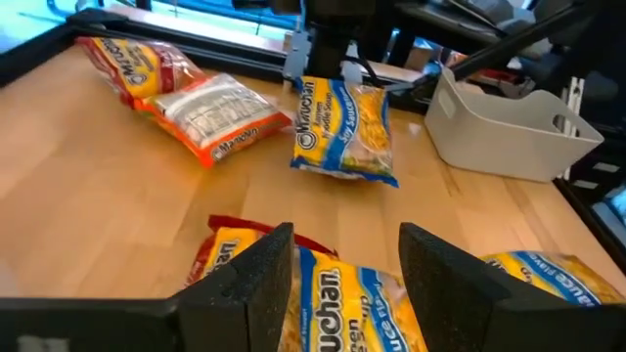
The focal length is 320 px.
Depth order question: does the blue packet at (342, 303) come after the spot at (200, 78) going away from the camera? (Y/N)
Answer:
N.
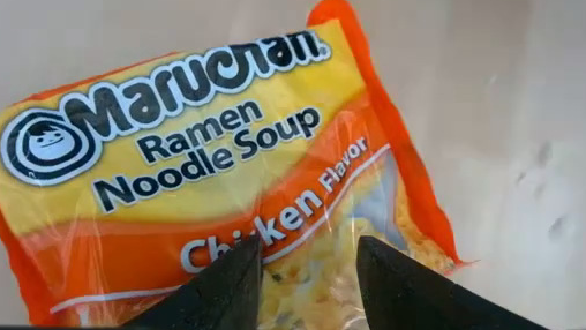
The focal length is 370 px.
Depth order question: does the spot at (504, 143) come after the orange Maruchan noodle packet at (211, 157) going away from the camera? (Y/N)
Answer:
Y.
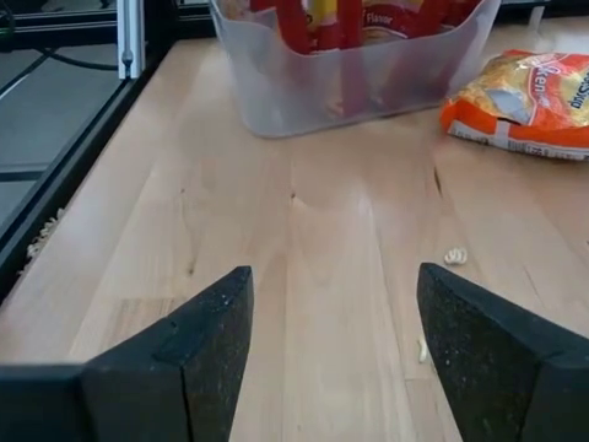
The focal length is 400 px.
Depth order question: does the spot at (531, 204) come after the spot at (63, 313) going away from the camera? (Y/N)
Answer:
Y.
